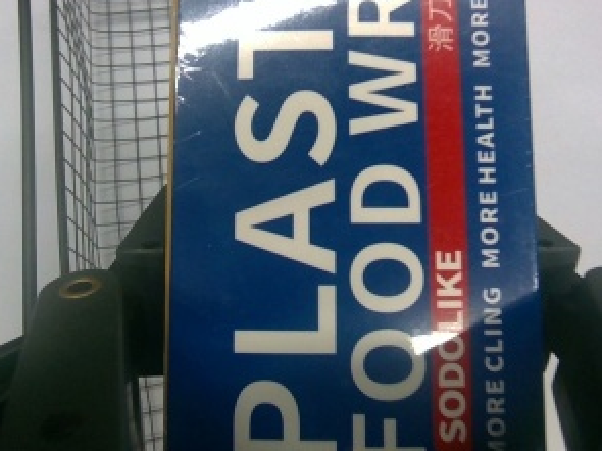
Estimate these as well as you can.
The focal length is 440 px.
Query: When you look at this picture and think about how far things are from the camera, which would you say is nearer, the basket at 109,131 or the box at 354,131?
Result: box
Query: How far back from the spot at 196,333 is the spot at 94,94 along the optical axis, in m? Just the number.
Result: 0.198
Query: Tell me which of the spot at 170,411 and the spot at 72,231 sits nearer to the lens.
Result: spot at 170,411
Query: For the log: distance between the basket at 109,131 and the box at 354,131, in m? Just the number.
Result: 0.230
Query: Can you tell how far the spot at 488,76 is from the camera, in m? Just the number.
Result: 0.075
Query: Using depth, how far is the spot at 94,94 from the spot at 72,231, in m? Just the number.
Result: 0.087
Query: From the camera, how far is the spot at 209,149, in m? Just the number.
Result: 0.075
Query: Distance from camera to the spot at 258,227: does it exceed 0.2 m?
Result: No.
